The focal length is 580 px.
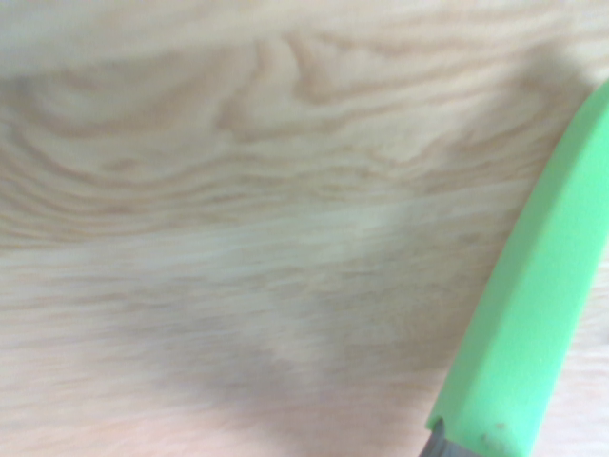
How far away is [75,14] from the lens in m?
0.171

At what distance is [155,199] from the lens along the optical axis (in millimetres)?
167

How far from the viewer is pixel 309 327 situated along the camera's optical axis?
16.4cm

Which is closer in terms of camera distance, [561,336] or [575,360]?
[561,336]

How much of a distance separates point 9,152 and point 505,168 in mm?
143

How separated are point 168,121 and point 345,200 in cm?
5.6

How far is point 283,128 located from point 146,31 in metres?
0.049

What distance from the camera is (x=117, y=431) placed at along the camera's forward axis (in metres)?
0.163

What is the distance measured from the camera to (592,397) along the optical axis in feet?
0.537

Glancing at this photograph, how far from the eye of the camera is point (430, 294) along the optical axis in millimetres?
165

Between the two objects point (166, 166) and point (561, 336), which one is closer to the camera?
point (561, 336)

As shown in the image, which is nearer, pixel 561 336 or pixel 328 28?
pixel 561 336

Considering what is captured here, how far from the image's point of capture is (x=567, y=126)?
16.7 cm

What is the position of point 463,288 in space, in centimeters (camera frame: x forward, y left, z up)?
(16.5, -4.5, -1.8)

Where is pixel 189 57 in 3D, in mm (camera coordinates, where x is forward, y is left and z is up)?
(170, 34, 48)

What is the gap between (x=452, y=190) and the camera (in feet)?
0.547

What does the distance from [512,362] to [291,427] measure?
0.068 m

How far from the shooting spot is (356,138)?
0.168 m

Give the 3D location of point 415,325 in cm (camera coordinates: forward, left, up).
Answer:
(16.4, -3.1, -2.9)

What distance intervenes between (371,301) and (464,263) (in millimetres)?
29

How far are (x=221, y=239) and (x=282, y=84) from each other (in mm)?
49
